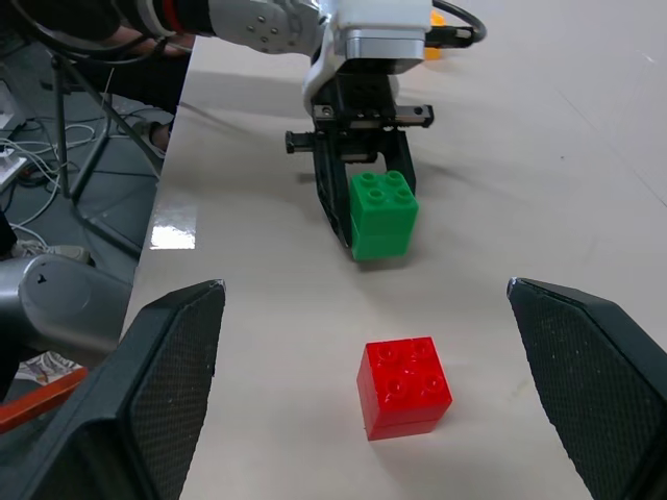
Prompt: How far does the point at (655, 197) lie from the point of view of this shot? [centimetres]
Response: 31.8 cm.

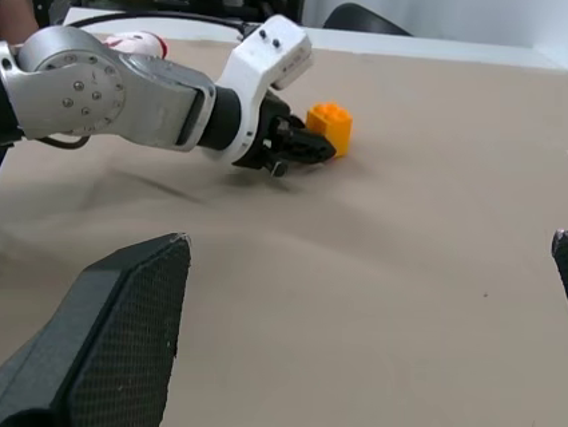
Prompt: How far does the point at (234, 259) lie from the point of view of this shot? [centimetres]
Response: 35.7 cm.

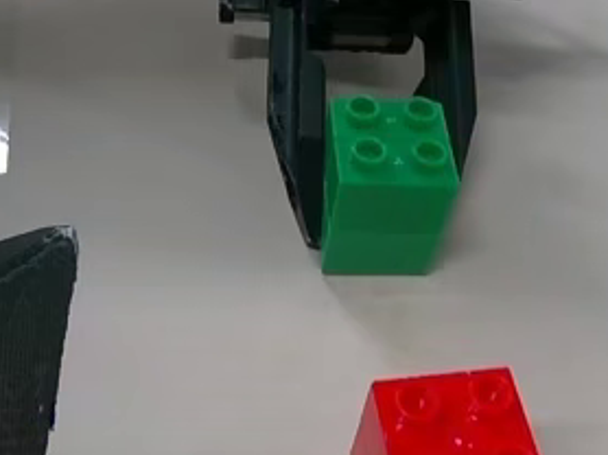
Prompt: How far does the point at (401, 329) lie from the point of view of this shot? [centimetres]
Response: 22.9 cm.

